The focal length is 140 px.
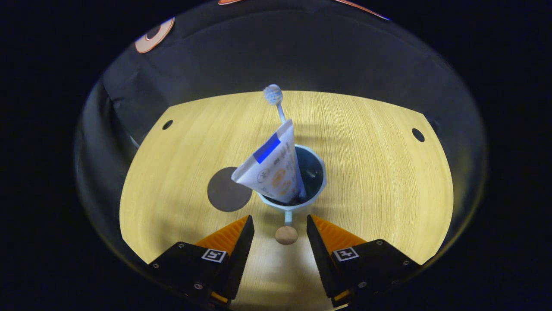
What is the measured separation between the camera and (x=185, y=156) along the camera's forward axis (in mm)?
287

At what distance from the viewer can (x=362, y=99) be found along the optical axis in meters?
0.305

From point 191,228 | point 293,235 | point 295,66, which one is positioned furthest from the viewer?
point 295,66

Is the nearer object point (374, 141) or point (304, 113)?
point (374, 141)

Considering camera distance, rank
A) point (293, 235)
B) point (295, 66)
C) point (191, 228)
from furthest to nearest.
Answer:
point (295, 66), point (191, 228), point (293, 235)

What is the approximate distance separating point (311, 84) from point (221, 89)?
276 mm

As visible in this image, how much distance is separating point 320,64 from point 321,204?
0.341 metres

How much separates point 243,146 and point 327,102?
239mm

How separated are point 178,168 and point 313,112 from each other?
0.354m

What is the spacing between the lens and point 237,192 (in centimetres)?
23.1

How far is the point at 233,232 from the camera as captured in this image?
0.109m

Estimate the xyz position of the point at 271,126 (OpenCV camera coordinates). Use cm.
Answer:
(-1.1, -7.9, 29.1)

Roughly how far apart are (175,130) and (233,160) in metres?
0.273

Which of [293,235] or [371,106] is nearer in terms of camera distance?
[293,235]

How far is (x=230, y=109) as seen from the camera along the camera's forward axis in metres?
0.343

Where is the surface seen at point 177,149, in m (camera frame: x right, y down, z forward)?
(-0.271, -0.029, 0.304)

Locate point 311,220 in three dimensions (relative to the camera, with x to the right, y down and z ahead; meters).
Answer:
(0.038, 0.076, 0.135)

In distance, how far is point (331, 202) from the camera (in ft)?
0.659

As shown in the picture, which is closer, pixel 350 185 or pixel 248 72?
pixel 350 185

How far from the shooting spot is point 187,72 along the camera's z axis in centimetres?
28.5

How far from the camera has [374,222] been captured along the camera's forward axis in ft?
0.553

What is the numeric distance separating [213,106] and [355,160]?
0.411 m

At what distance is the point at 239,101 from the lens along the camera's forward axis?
35.4 cm
